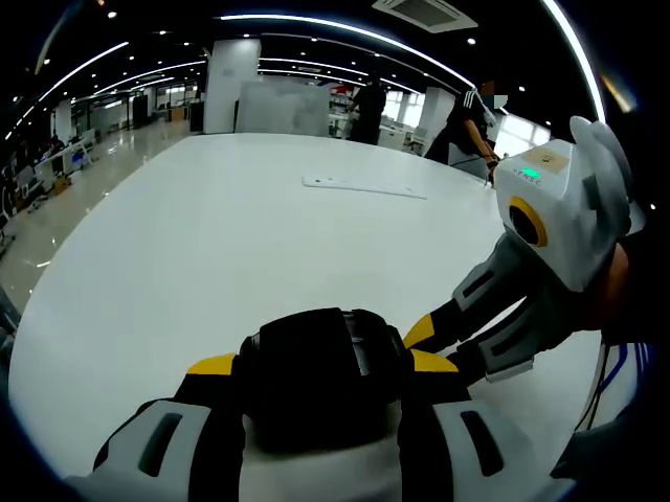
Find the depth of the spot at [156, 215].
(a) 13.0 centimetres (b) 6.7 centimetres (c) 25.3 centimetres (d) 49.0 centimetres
(c)
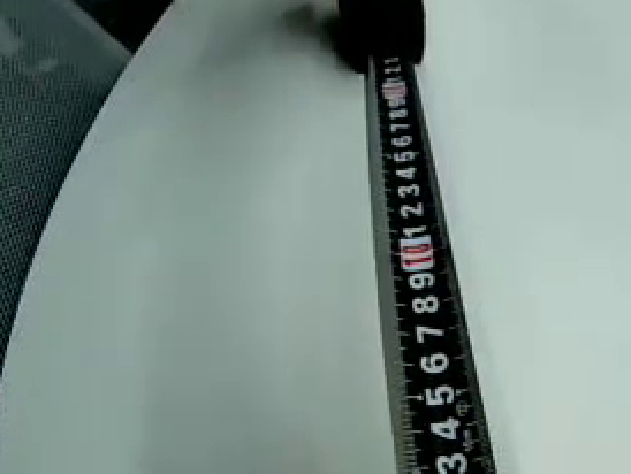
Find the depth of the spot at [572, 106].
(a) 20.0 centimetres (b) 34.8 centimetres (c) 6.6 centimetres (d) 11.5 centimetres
(a)
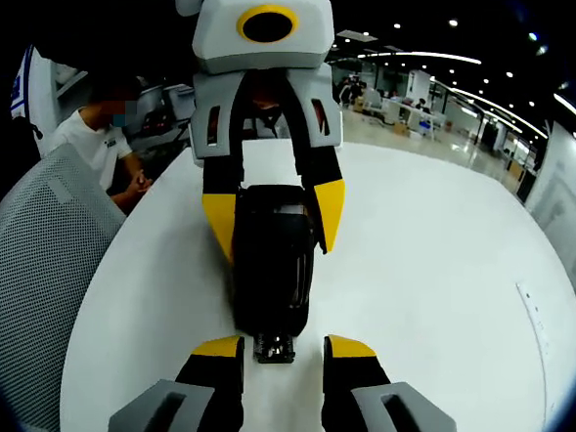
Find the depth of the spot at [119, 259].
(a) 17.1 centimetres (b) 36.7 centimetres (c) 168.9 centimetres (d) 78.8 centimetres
(a)
